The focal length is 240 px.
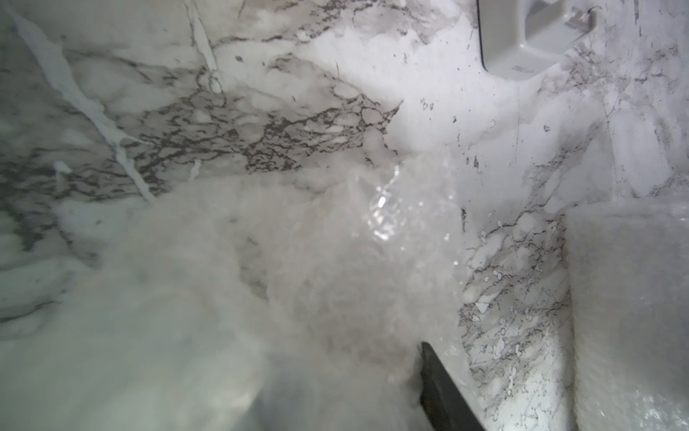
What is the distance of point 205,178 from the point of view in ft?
0.319

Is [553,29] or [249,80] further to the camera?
[553,29]

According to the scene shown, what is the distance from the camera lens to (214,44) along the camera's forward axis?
9.7cm

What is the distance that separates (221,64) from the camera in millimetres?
99

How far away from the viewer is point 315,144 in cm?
11.6

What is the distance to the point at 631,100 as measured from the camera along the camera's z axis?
237 mm

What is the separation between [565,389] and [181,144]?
32.9 cm

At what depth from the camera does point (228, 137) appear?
10.1cm

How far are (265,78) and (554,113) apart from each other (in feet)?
0.706

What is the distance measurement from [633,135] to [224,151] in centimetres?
36.9

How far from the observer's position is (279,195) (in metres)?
0.108

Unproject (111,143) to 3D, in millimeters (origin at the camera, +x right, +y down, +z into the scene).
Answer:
(-86, -25, 86)

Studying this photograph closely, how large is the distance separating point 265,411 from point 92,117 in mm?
108

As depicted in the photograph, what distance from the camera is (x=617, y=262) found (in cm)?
16.8

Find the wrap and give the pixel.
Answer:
(298, 279)

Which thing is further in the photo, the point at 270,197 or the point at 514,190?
the point at 514,190

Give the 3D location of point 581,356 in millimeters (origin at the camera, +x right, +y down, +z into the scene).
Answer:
(187, 104, 193)

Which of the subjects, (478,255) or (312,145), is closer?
(312,145)
